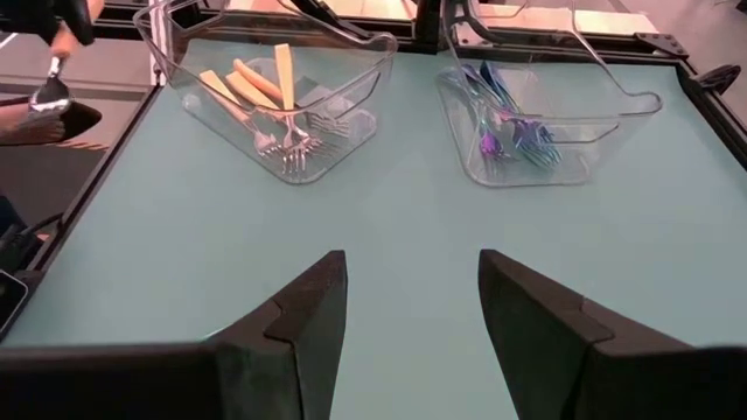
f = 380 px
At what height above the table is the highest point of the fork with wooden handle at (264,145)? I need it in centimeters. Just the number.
6.9
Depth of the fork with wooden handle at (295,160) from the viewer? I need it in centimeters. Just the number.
42.1
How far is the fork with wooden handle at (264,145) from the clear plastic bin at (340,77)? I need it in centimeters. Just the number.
16.2
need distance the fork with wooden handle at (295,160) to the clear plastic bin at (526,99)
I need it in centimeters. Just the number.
32.1
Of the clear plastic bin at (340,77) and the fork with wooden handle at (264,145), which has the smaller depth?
fork with wooden handle
